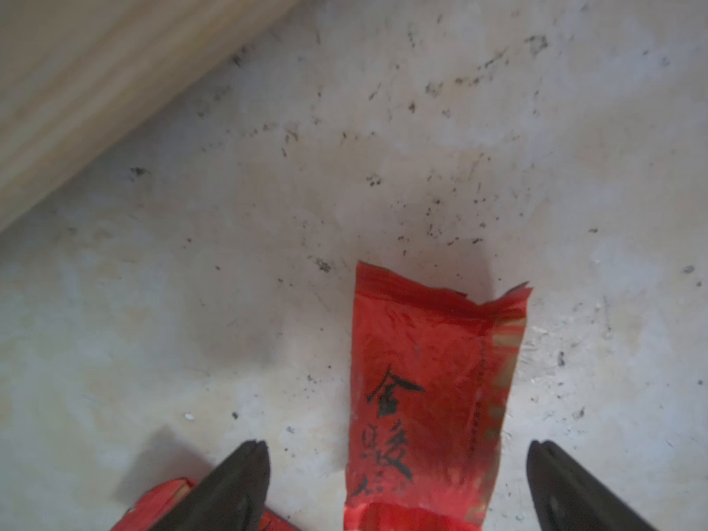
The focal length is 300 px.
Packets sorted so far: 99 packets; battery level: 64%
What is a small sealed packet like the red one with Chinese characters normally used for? Holding a portion of tea
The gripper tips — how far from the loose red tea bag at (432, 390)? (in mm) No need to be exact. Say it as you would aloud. Twenty-nine millimetres
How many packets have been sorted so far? 99 packets
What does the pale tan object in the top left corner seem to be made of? It seems to be made of wood.
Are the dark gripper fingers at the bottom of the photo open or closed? Open
